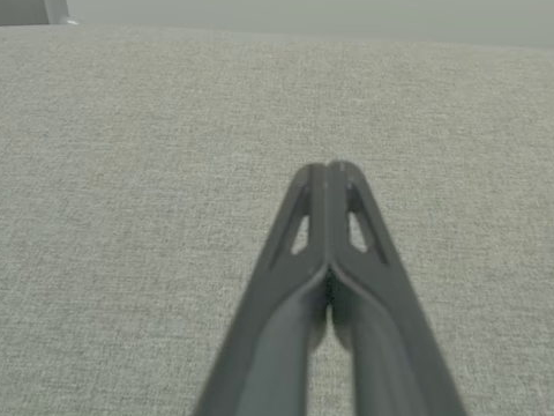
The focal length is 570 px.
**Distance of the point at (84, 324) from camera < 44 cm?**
Yep.

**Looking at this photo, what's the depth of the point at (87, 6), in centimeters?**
About 70.6 cm.

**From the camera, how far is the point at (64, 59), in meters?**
About 0.404 m.

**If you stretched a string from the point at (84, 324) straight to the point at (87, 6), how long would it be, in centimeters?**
About 58.6 cm.

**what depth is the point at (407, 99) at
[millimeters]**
About 355 mm.

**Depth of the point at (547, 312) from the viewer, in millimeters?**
About 235 mm.

